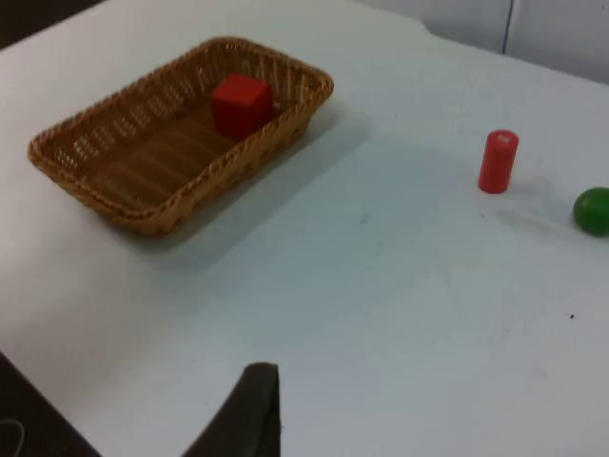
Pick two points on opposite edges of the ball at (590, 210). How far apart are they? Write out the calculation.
True size: about 4.1 cm
Edge pixels: (590, 188), (590, 234)
Size in pixels = 234 - 188 = 46 px
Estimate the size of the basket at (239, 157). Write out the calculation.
True size: about 29.4 cm
Edge pixels: (77, 198), (314, 67)
Size in pixels = sqrt((314 - 77)^2 + (198 - 67)^2) = 271 px
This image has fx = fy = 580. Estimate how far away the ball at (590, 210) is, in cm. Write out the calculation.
Distance = focal length * true size / size in pixels = 580 * 4.1 / 46 = 51.7 cm
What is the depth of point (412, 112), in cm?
69.0
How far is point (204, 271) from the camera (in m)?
0.54
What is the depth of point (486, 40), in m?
0.80
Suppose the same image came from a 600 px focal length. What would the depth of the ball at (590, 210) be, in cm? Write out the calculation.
Distance = focal length * true size / size in pixels = 600 * 4.1 / 46 = 53.5 cm
